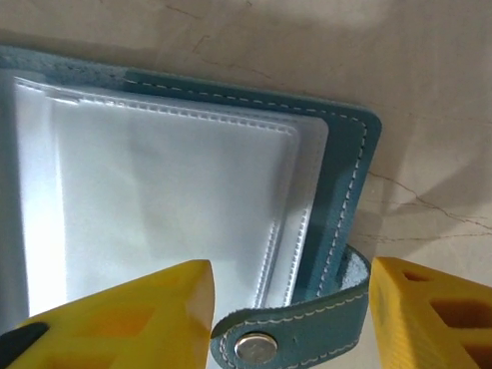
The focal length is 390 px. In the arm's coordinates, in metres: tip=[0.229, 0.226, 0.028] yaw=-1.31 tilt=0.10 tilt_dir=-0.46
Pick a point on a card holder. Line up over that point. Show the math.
Card holder: pixel (117, 154)
Spot straight below the gripper: (291, 280)
Error right in the picture ≈ -0.039 m
Error up in the picture ≈ 0.030 m
Picture right, in the arm's axes = (cos(yaw), sin(yaw)) = (cos(-1.31), sin(-1.31)) = (0.258, -0.966)
Picture up, in the arm's axes = (-sin(yaw), cos(yaw)) = (0.966, 0.258)
Move = error right × picture right + error up × picture up = -0.039 × (0.258, -0.966) + 0.030 × (0.966, 0.258) = (0.019, 0.045) m
New position = tip + move = (0.229, 0.226) + (0.019, 0.045) = (0.248, 0.271) m
Distance to move = √(0.019² + 0.045²) = 0.049 m
Lined up to begin with (within 0.02 m)? 0.049 ≥ 0.02, so no
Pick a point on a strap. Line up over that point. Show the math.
Strap: pixel (312, 331)
Spot straight below the gripper: (291, 280)
Error right in the picture ≈ 0.004 m
Error up in the picture ≈ -0.011 m
Picture right, in the arm's axes = (cos(yaw), sin(yaw)) = (cos(-1.31), sin(-1.31)) = (0.258, -0.966)
Picture up, in the arm's axes = (-sin(yaw), cos(yaw)) = (0.966, 0.258)
Move = error right × picture right + error up × picture up = 0.004 × (0.258, -0.966) + (-0.011) × (0.966, 0.258) = (-0.010, -0.007) m
New position = tip + move = (0.229, 0.226) + (-0.010, -0.007) = (0.219, 0.219) m
Distance to move = √((-0.010)² + (-0.007)²) = 0.012 m
Lined up to begin with (within 0.02 m)? 0.012 < 0.02, so yes
